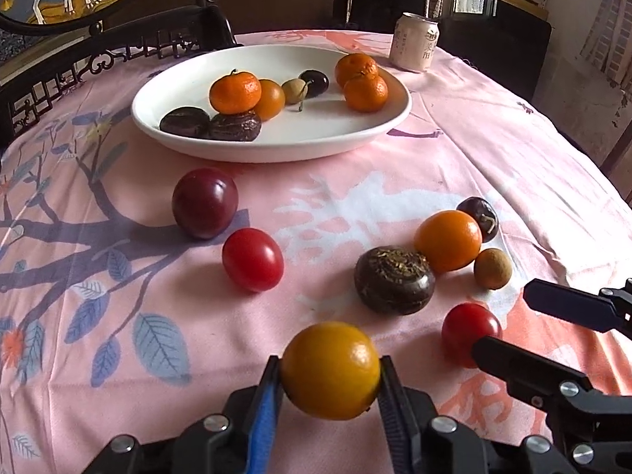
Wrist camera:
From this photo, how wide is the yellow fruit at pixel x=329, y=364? 1.3 inches
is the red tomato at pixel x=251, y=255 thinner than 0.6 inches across no
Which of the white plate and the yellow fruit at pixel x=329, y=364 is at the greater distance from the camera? the white plate
